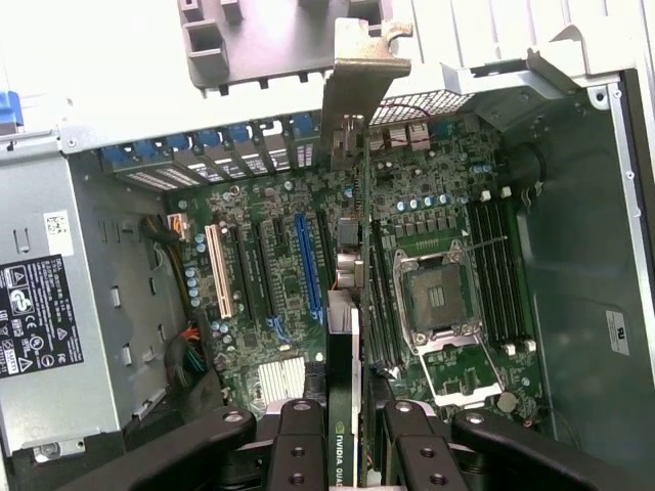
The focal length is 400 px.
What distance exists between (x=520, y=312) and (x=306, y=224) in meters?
0.22

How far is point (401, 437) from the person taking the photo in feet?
0.29

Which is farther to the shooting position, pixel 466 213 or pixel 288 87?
pixel 466 213

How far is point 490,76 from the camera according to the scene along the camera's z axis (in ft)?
0.82

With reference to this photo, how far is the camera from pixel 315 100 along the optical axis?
0.758 ft

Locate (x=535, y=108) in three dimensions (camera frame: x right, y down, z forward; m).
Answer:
(0.147, -0.099, 0.281)

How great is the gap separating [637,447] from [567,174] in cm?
19.8

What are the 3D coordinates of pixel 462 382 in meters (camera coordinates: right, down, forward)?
(0.132, 0.128, 0.390)

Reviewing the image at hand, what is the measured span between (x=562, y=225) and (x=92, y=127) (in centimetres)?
33.9

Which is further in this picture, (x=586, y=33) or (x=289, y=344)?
(x=289, y=344)

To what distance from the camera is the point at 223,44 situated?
0.38 metres

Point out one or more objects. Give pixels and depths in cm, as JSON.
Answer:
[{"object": "gpu", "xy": [352, 337], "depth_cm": 13.1}, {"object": "processor socket", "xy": [436, 298], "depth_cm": 38.6}]

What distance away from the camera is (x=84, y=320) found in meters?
0.23

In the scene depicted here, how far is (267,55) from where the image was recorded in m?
0.39

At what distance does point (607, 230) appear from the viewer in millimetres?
265

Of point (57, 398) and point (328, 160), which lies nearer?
point (57, 398)

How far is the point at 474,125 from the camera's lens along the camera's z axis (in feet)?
1.18

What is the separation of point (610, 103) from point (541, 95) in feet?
0.13
